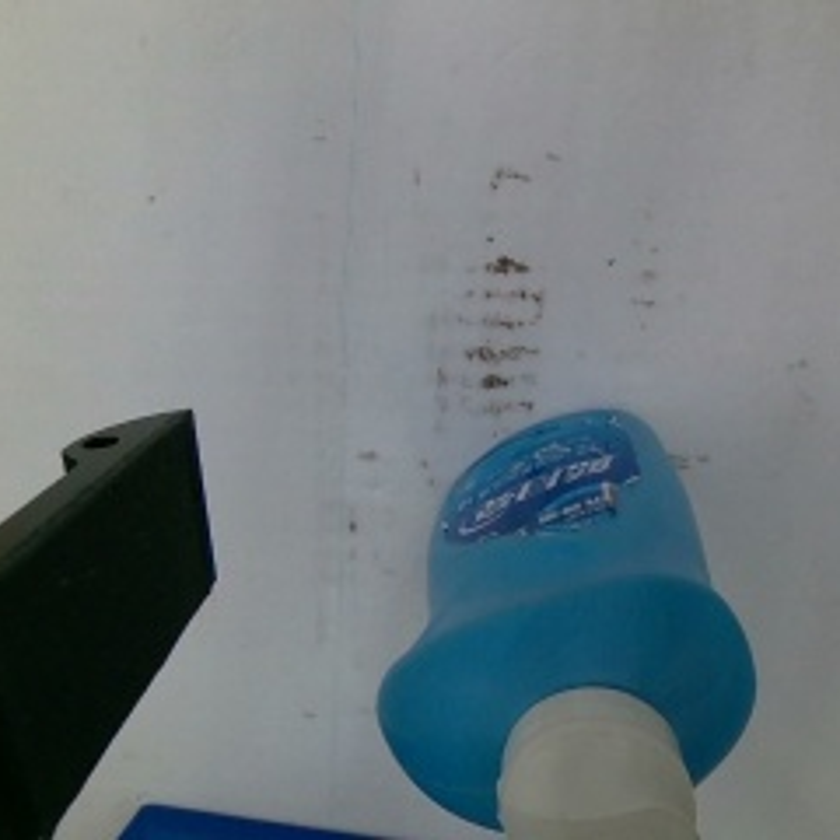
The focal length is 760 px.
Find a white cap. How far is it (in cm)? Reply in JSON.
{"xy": [596, 778], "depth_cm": 12.0}
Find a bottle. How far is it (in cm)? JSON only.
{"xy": [565, 705], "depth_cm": 13.5}
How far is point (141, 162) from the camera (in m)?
0.293
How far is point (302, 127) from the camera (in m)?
0.287
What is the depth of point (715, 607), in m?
0.152
